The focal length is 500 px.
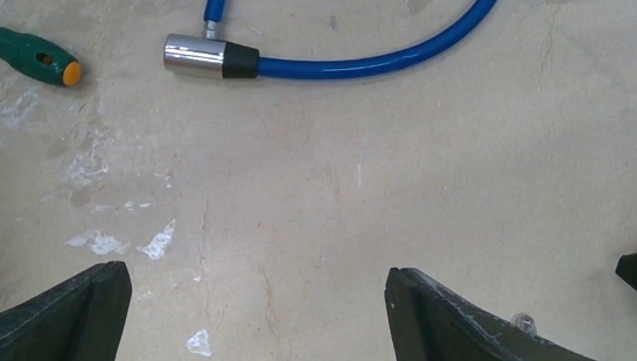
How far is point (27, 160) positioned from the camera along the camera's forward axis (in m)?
0.33

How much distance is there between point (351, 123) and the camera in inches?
13.50

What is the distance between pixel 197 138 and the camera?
33.6 centimetres

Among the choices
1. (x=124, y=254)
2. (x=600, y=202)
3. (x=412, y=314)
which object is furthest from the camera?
(x=600, y=202)

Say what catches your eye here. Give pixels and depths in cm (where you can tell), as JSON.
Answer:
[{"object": "green-handled screwdriver", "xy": [8, 43], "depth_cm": 31.4}, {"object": "blue cable lock", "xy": [329, 64]}]

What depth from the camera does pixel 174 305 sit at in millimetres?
320

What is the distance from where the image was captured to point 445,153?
343 mm

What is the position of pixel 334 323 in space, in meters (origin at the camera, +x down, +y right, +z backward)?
(0.092, 0.010, -0.324)

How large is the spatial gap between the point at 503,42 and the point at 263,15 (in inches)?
6.58

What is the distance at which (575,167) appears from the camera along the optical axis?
34.7cm

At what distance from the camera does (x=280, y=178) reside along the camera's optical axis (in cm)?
33.5

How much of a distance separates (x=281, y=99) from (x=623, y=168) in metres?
0.23

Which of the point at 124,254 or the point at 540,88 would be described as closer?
the point at 124,254

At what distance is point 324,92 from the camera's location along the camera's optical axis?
0.34 m

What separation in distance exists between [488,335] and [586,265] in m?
0.29

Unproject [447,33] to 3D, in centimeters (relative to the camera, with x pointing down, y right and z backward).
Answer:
(-9.8, 8.5, -34.4)

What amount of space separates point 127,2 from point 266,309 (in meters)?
0.23

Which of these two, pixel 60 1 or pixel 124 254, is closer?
pixel 124 254
